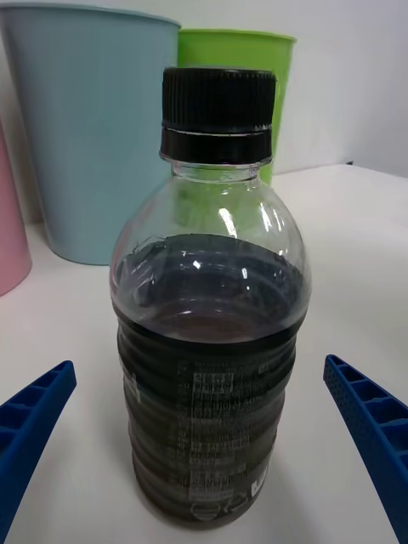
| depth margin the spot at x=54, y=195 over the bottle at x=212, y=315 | 0.24 m. |
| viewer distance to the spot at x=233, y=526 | 0.15 m. |
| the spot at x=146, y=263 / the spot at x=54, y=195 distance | 0.28 m. |
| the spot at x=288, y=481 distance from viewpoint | 0.17 m. |
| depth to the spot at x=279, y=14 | 0.51 m. |
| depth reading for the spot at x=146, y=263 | 0.10 m. |
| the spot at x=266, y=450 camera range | 0.14 m. |
